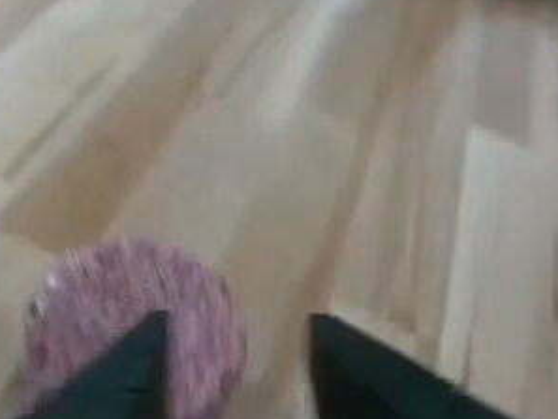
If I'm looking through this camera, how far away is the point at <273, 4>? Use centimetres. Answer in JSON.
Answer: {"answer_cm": 37.4}
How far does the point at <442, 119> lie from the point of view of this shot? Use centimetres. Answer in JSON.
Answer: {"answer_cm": 34.2}
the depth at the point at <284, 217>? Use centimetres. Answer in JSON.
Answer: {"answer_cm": 26.3}
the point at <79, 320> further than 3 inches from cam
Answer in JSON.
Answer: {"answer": true}
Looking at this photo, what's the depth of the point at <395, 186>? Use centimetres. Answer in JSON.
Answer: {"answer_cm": 29.6}
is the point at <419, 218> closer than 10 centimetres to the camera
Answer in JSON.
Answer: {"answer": false}
